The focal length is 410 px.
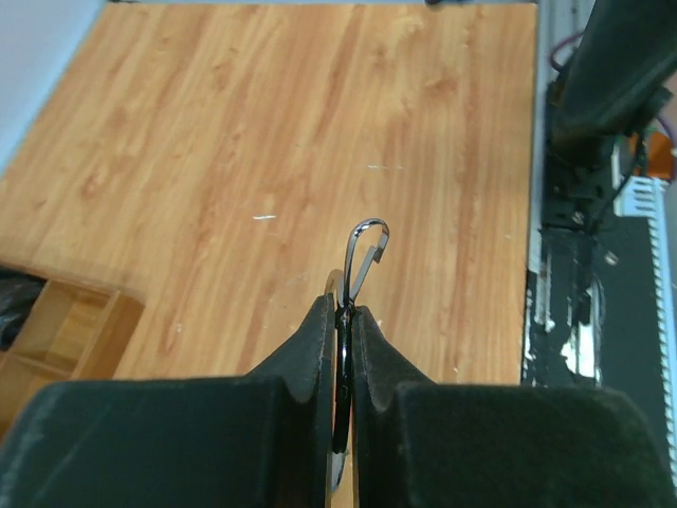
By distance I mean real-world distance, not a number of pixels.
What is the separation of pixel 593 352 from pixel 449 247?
16.8 centimetres

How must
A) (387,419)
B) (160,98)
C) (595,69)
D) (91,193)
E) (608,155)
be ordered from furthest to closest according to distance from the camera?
(160,98), (91,193), (608,155), (595,69), (387,419)

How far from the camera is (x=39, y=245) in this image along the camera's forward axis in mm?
522

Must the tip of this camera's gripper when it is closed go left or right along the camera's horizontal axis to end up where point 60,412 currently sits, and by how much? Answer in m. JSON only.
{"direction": "left", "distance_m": 0.022}

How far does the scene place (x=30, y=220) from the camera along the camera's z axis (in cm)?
54.0

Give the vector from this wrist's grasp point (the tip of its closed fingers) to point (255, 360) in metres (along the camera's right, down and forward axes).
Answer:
(-0.091, 0.086, 0.273)

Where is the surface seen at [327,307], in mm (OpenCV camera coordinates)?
(-6, 16, 130)

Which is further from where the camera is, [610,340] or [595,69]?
[610,340]

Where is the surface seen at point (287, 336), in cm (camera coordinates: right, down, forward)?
(-6.0, 8.1, 42.9)

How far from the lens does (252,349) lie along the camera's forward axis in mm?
428

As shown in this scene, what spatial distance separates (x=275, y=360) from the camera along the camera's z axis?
88 millimetres

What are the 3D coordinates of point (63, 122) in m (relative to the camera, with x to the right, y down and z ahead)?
(-0.419, -0.202, 0.608)

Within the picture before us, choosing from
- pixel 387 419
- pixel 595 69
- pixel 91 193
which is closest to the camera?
pixel 387 419

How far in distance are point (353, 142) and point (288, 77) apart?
155 mm

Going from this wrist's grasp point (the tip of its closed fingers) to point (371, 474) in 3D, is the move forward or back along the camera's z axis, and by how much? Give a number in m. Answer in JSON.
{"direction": "back", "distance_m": 0.094}

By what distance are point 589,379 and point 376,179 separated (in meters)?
0.299

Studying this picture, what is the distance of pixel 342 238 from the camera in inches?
18.29

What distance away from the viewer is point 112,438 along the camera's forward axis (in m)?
0.031

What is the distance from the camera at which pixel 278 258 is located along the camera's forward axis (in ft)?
1.529

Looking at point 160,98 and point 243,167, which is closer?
point 243,167

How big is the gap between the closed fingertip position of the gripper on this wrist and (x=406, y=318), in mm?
279

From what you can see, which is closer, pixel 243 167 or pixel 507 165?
pixel 507 165

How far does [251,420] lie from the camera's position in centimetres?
3.2

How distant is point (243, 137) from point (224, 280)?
0.665 ft

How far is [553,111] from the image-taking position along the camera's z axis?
19.38 inches

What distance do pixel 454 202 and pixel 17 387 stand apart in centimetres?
50.7

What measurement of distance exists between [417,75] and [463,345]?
35.8 cm
